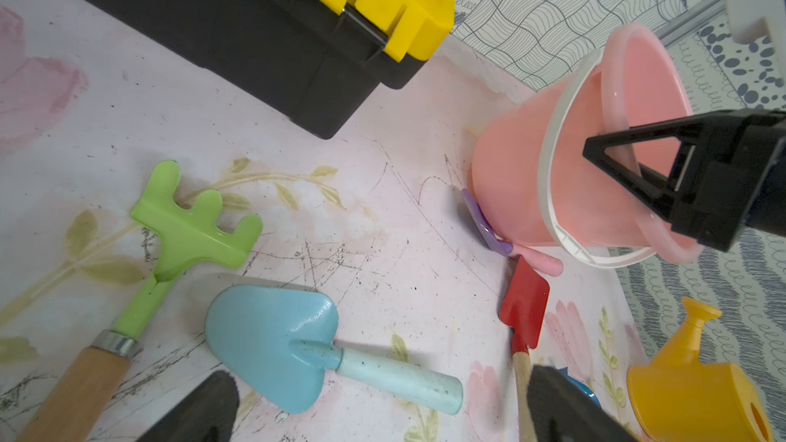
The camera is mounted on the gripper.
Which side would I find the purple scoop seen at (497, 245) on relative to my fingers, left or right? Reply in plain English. The side of the gripper that the purple scoop seen at (497, 245) is on is the right.
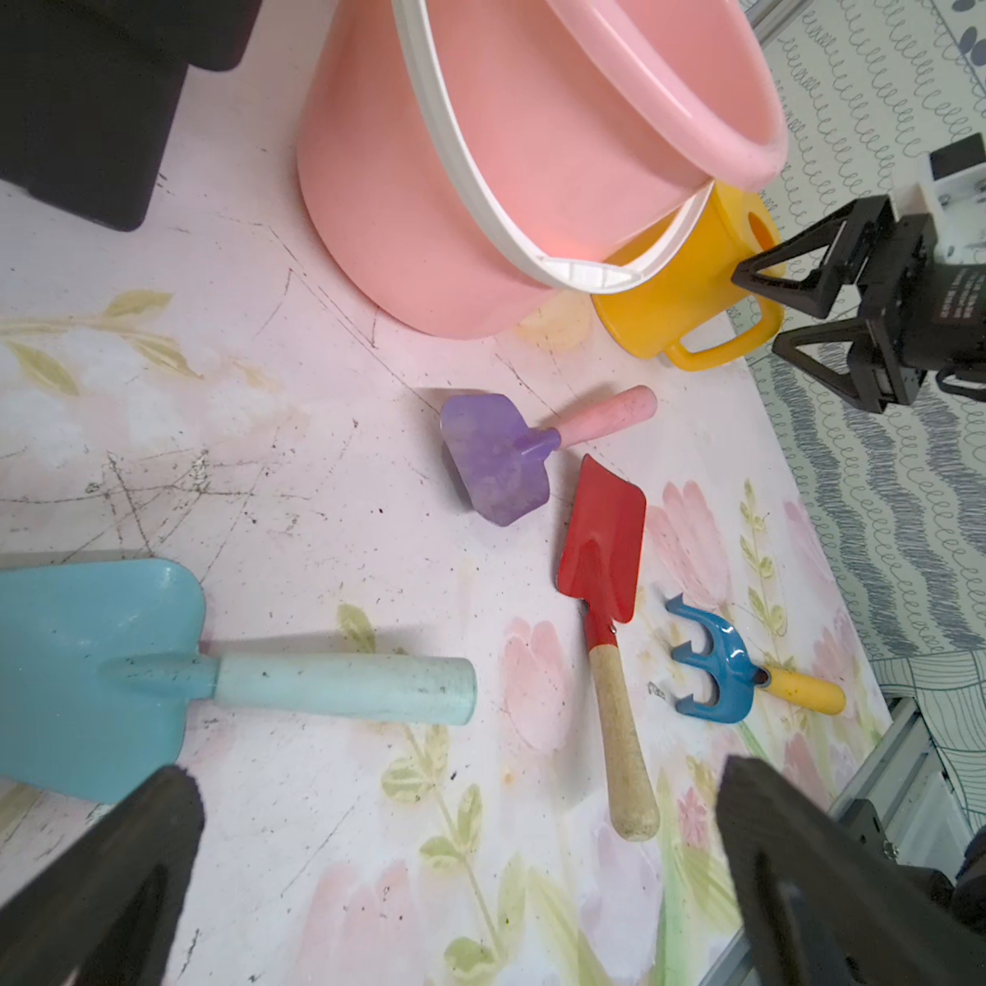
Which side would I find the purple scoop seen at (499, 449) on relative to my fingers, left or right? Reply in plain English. The side of the gripper that the purple scoop seen at (499, 449) is on is the right.
